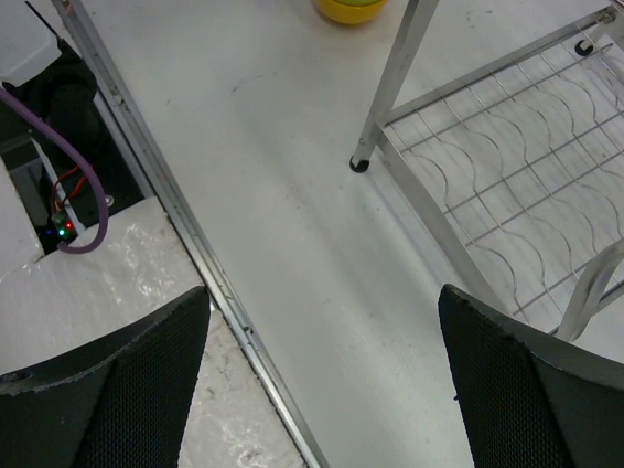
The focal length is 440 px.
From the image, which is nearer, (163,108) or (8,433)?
(8,433)

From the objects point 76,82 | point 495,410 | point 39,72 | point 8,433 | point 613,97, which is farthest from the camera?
point 613,97

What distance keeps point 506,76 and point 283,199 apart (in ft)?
1.005

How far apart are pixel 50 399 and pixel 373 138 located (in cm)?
41.8

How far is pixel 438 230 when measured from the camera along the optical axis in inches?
18.35

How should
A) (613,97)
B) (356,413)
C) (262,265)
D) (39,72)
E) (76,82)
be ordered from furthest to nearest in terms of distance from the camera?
(613,97), (262,265), (356,413), (76,82), (39,72)

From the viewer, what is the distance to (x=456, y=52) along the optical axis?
1.893 feet

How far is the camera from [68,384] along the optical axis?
7.1cm

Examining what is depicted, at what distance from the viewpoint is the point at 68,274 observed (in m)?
0.456

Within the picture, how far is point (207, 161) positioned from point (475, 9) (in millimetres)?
435

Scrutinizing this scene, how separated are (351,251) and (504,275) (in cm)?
16.3

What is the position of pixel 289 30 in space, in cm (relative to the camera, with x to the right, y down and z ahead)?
(-3.0, -26.8, 57.1)

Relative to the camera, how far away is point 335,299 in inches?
18.42

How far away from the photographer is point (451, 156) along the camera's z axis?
47.5 cm

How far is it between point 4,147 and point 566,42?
688 mm

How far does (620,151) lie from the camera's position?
490 millimetres

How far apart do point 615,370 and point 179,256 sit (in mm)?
438

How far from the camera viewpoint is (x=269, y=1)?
58.4cm

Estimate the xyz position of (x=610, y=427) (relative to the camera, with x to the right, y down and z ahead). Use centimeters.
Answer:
(4.2, 2.7, 5.8)

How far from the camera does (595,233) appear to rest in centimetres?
45.7

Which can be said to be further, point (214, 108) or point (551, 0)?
point (551, 0)

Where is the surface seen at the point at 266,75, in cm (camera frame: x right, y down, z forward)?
(-5.8, -19.9, 54.8)
